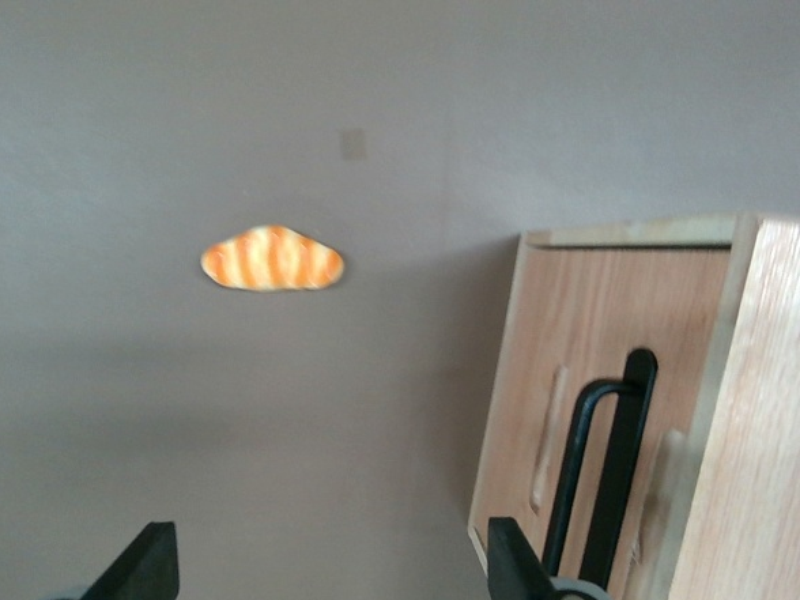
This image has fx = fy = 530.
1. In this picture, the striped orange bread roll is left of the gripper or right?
Left
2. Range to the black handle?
309 mm
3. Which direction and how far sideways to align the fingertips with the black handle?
162 mm right
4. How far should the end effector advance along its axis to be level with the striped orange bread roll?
357 mm
